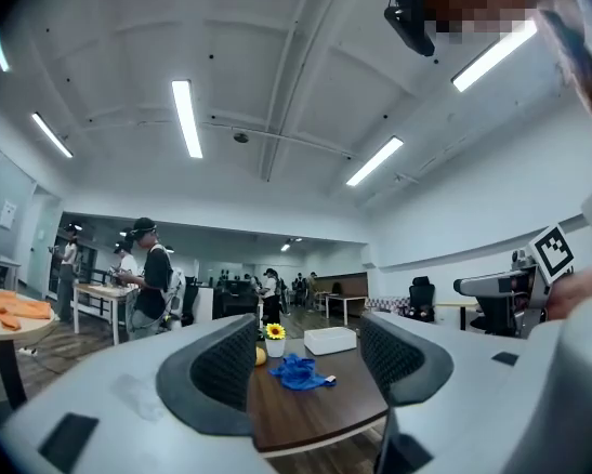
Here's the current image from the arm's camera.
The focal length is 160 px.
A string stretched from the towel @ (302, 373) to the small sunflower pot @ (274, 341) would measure 0.272 m.
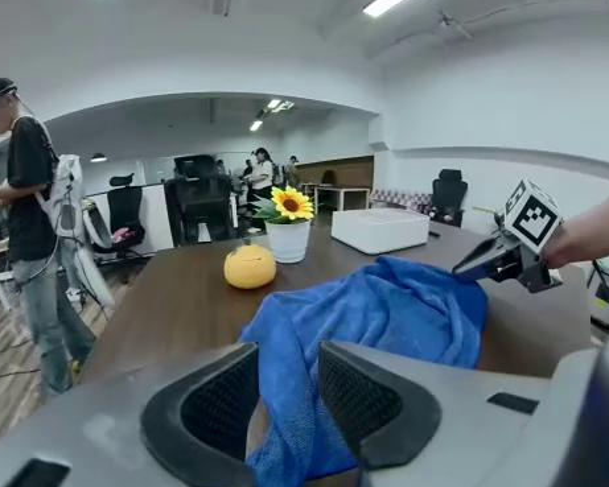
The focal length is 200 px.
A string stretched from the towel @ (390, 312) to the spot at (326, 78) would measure 3.409 m.
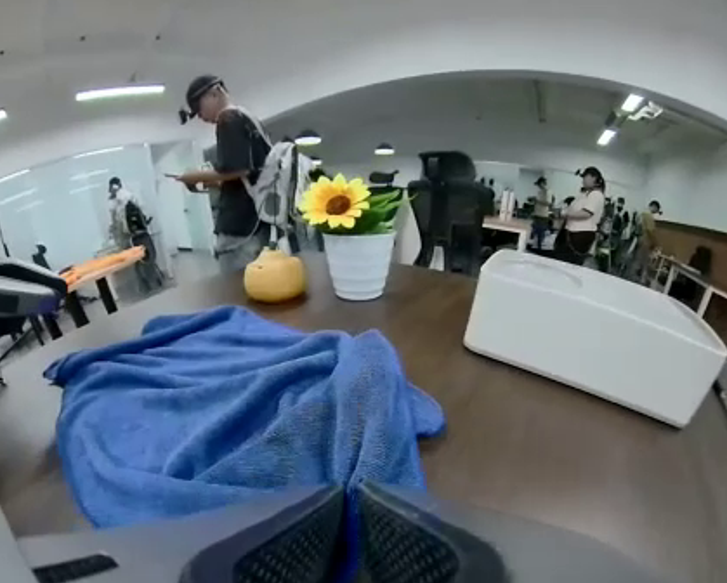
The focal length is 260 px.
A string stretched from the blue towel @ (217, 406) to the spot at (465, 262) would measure 1.559 m.
